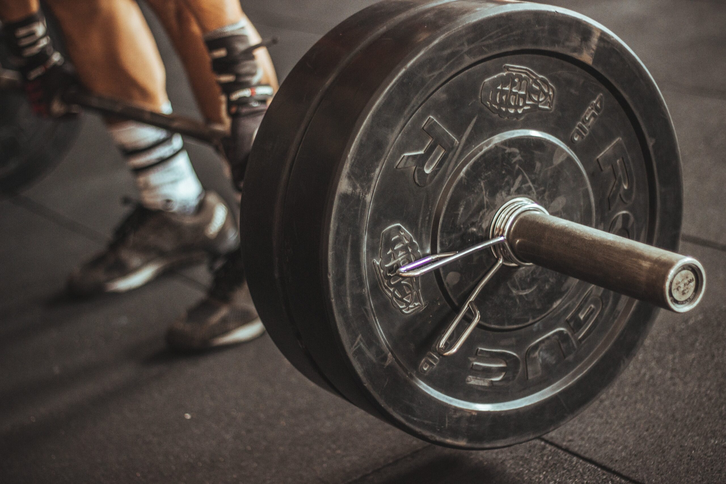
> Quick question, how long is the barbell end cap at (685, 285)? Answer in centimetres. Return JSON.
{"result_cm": 5}
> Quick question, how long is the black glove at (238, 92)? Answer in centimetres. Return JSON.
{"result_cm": 19}
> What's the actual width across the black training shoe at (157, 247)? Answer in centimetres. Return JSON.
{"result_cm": 11}
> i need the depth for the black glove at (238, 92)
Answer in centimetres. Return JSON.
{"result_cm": 121}
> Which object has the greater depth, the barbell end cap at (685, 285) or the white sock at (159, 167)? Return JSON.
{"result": "white sock"}
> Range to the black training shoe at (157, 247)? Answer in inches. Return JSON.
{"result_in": 64}
